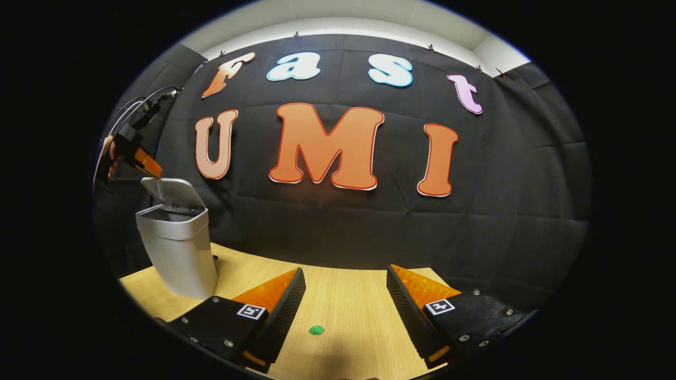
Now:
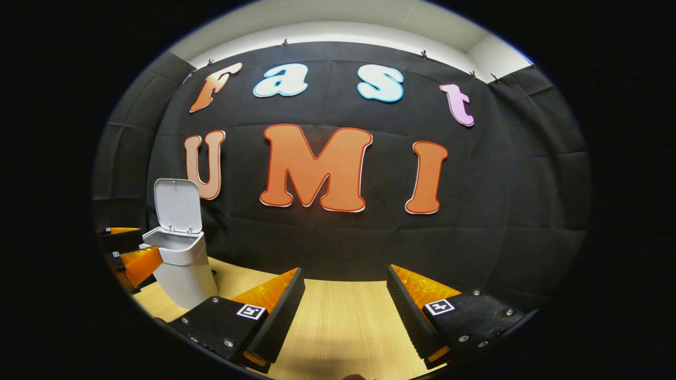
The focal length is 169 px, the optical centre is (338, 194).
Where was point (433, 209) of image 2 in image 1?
[445, 192]
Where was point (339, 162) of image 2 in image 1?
[351, 139]
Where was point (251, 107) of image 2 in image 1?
[263, 90]
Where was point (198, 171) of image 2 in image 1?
[207, 151]
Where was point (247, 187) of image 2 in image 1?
[256, 165]
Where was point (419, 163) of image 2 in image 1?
[430, 145]
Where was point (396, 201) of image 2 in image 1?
[408, 181]
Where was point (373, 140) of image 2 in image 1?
[384, 119]
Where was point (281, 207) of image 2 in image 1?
[290, 184]
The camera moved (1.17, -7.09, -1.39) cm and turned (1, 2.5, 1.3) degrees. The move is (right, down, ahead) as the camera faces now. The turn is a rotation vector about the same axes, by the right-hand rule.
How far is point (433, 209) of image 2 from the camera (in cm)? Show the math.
Match in image 1: (445, 192)
Lens distortion: too large to triangulate
Estimated depth ~ 56.4 cm
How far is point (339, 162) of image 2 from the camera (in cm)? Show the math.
Match in image 1: (351, 139)
Lens distortion: too large to triangulate
Estimated depth ~ 52.6 cm
